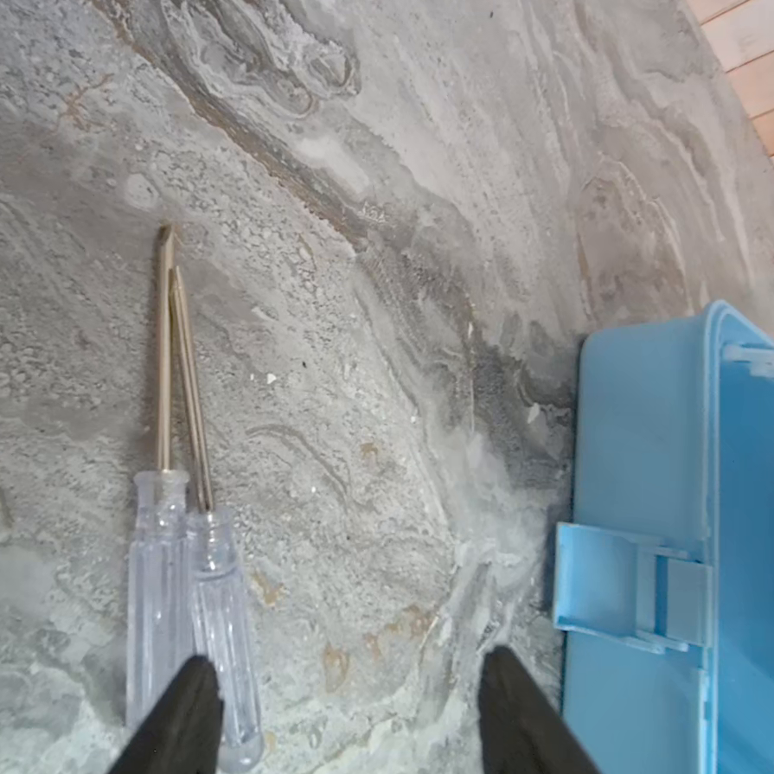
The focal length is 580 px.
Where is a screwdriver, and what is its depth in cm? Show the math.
Pixel: (223, 643)
Edges: (174, 268), (240, 772)
Size in pixels = √((240 − 174)² + (772 − 268)²) = 508 px
True size ≈ 15.2 cm
Distance = focal length × true size ÷ size in pixels = 580 × 15.2 ÷ 508 = 17.4 cm
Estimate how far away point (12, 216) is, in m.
0.157
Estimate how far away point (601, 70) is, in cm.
37.5
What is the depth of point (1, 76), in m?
0.157
